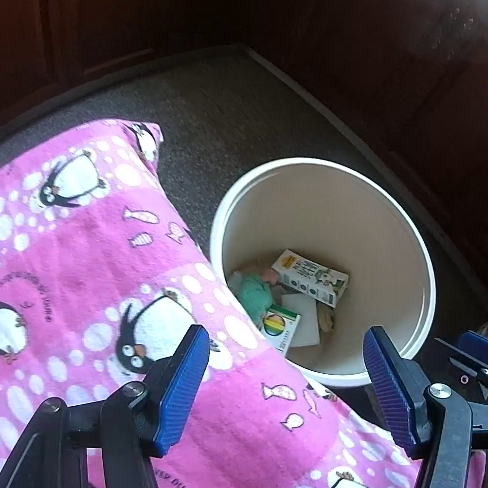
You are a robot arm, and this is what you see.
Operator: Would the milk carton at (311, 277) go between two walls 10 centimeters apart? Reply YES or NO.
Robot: YES.
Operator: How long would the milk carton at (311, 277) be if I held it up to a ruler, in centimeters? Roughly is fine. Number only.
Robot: 13
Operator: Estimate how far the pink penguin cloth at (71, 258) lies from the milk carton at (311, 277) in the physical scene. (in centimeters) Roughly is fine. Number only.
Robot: 37
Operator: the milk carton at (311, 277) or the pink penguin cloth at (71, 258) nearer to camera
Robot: pink penguin cloth
